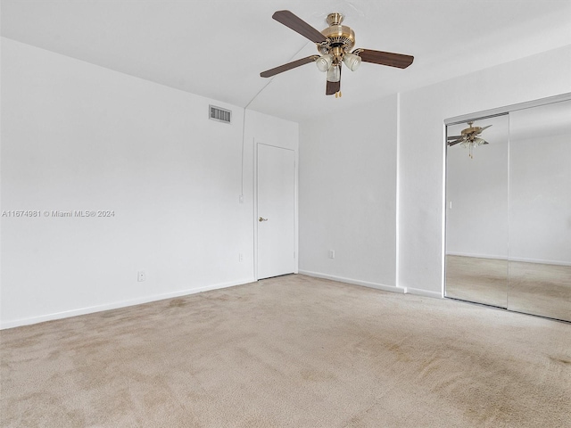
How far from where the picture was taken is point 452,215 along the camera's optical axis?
3.80 metres

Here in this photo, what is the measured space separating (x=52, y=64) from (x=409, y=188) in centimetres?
424

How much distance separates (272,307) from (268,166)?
239cm

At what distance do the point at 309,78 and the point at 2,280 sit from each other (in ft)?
12.2

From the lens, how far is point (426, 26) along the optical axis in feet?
8.69

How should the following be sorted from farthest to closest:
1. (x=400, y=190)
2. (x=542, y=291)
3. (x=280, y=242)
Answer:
(x=280, y=242), (x=400, y=190), (x=542, y=291)

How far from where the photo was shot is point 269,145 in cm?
510

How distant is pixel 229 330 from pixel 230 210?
82.1 inches

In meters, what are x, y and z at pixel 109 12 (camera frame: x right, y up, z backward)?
(-1.40, 1.60, -2.50)

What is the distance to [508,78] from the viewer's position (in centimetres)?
334

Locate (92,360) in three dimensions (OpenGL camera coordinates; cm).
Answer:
(-139, -106, -226)

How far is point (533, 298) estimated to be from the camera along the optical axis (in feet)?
10.9

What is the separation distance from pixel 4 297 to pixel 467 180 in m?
4.93

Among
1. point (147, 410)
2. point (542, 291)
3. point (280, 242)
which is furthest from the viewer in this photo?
point (280, 242)

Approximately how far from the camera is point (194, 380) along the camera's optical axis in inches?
78.7

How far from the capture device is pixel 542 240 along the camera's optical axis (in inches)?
128

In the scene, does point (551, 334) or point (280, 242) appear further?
point (280, 242)

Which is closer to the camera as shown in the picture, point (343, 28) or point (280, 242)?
point (343, 28)

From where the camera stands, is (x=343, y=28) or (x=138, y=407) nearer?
(x=138, y=407)

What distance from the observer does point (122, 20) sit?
8.54 ft

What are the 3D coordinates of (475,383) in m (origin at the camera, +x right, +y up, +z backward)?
(1.18, -1.05, -1.94)

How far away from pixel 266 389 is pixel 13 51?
3671 millimetres

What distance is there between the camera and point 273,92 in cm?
417
